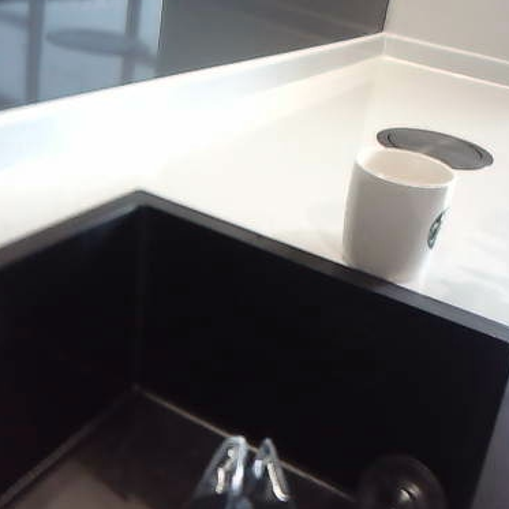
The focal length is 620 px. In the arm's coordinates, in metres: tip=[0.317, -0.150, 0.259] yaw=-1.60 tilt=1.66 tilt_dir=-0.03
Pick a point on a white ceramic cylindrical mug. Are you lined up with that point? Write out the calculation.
White ceramic cylindrical mug: pixel (400, 191)
Going straight down, the gripper lands: below the picture
Error right in the picture ≈ 0.089 m
Error up in the picture ≈ 0.389 m
Picture right, in the arm's axes = (cos(yaw), sin(yaw)) = (cos(-1.60), sin(-1.60)) = (-0.029, -1.000)
Picture up, in the arm's axes = (-sin(yaw), cos(yaw)) = (1.000, -0.029)
Move = error right × picture right + error up × picture up = 0.089 × (-0.029, -1.000) + 0.389 × (1.000, -0.029) = (0.386, -0.100) m
New position = tip + move = (0.317, -0.150) + (0.386, -0.100) = (0.703, -0.250) m
Distance to move = √(0.386² + (-0.100)²) = 0.399 m
Lined up (within 0.02 m)? 0.399 ≥ 0.02, so no
